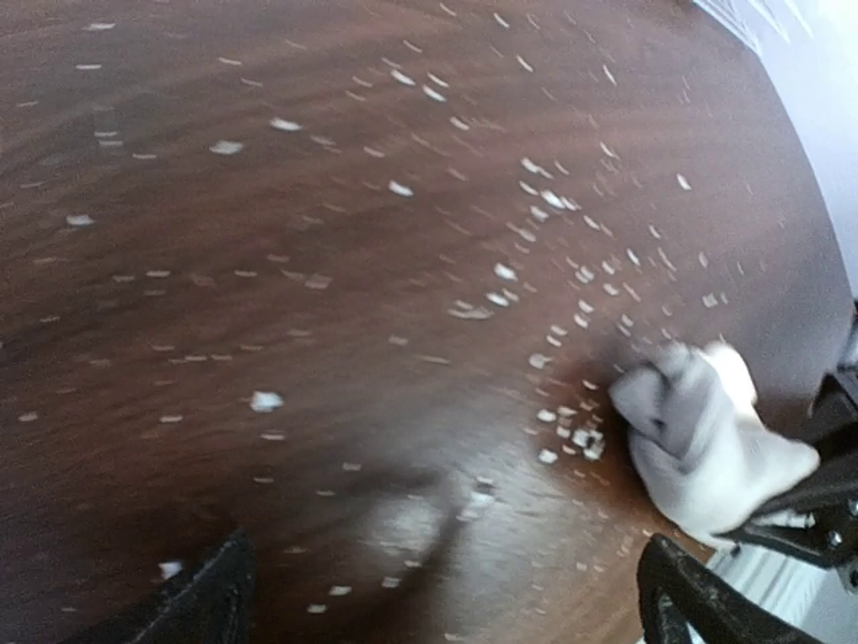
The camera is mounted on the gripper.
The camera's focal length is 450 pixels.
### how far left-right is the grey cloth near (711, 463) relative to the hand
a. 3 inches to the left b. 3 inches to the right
b

